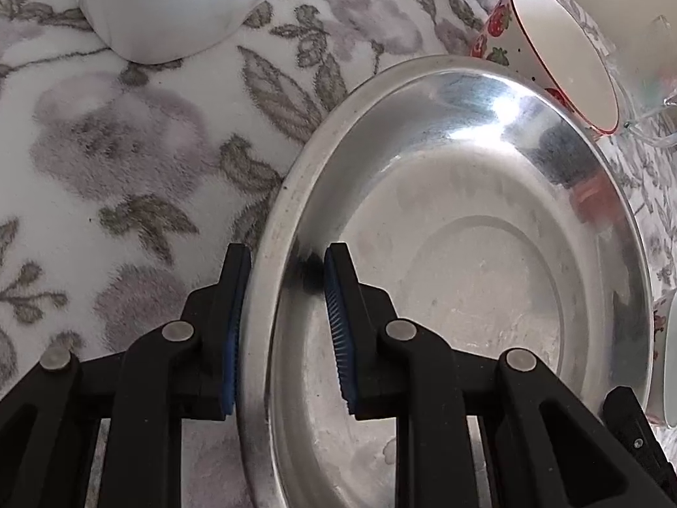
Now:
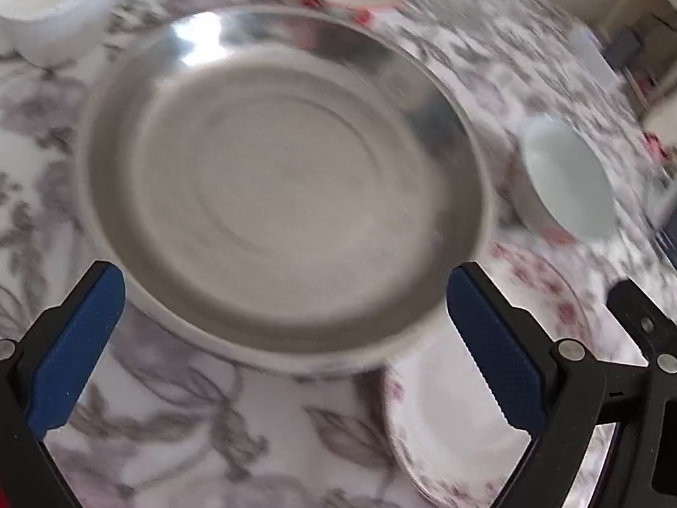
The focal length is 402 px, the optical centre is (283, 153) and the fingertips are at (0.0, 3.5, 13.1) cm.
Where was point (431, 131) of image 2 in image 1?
[626, 313]
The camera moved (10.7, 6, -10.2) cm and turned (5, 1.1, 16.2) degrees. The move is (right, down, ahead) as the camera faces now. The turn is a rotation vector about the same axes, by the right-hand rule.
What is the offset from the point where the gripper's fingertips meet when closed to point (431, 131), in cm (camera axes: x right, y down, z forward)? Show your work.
Match in image 1: (626, 313)
Lens distortion: too large to triangulate
Estimated depth ≈ 25.5 cm
Right of the camera ≈ 9.9 cm
Down from the camera ≈ -1.5 cm
From the fingertips = (right, down, depth) − fingertips = (9.9, -1.5, 25.5) − (0.0, 3.5, 13.1) = (9.9, -5.0, 12.4) cm
Is that point where the fingertips would close? no
